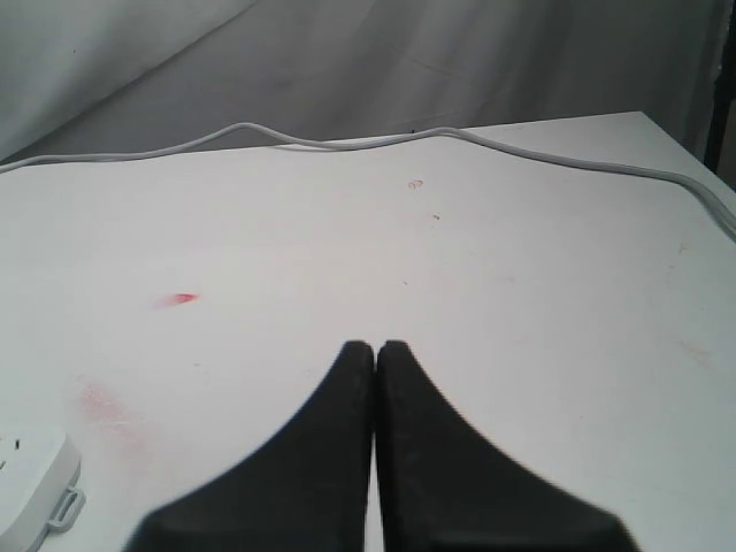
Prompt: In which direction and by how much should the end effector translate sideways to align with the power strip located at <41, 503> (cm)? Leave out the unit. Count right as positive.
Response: -16.1

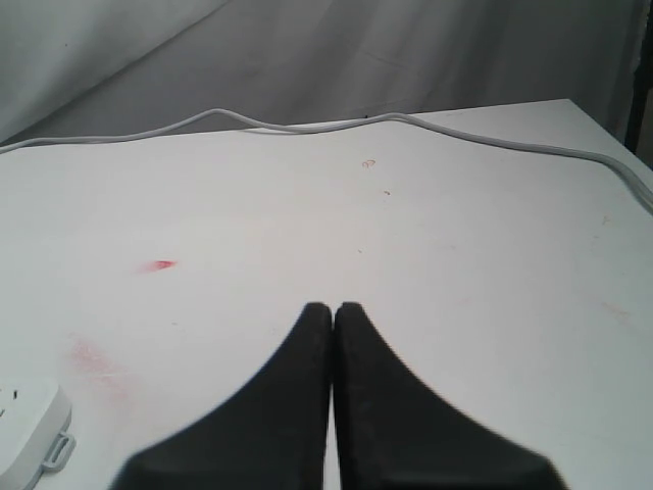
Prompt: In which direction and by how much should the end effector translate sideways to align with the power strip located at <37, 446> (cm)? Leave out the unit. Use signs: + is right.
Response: -16.1

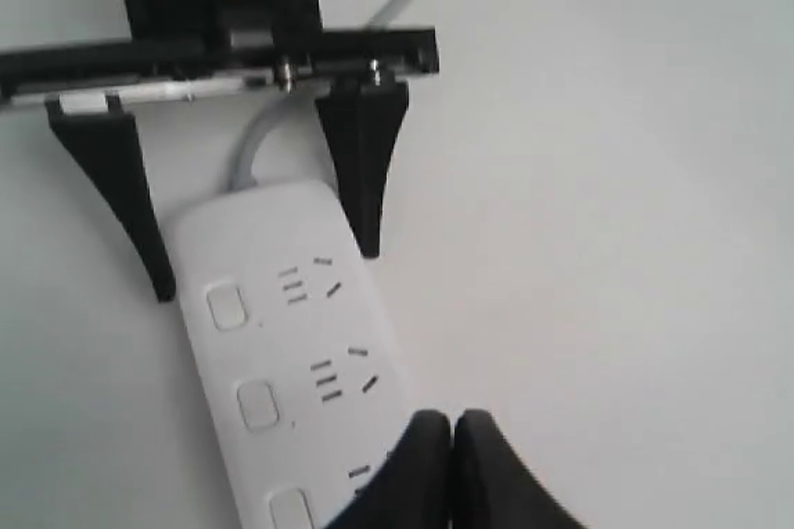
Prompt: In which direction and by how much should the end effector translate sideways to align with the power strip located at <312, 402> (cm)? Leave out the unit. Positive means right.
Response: -4.6

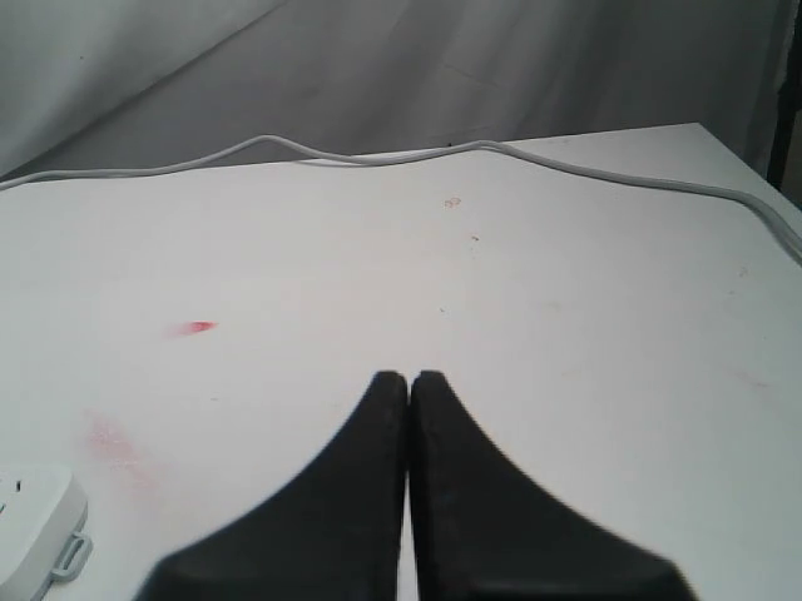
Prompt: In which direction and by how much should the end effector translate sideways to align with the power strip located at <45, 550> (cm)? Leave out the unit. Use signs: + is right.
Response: -16.1

